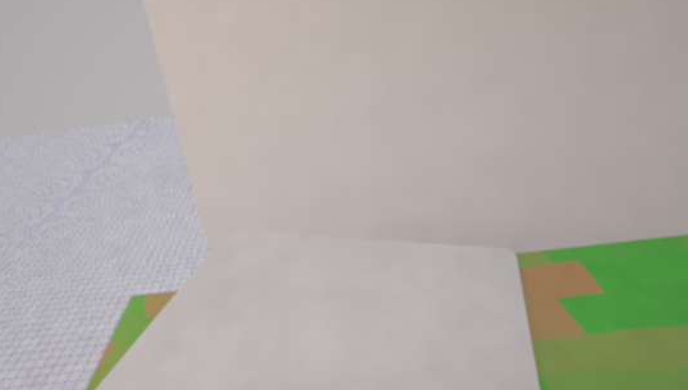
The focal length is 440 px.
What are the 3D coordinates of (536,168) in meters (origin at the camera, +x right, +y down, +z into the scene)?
(0.293, -0.040, 0.714)

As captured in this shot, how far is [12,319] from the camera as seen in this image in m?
1.73

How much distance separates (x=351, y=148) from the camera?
0.66 metres

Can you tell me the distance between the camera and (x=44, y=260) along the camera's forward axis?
2.13m

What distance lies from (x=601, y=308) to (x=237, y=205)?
1.652 feet

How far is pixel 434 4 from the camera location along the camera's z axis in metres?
0.59

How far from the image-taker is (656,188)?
75.5cm

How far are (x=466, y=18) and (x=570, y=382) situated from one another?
0.48m

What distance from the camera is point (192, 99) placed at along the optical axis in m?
0.60

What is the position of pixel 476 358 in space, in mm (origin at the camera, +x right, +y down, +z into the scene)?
(85, 108, 292)

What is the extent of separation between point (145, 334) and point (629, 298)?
36.7 centimetres

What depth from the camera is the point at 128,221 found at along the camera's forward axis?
96.57 inches

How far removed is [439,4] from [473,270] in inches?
14.80

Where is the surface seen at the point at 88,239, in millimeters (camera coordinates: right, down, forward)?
(-1432, 249, 2295)

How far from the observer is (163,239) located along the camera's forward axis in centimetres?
224.1

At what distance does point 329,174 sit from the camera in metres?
0.68
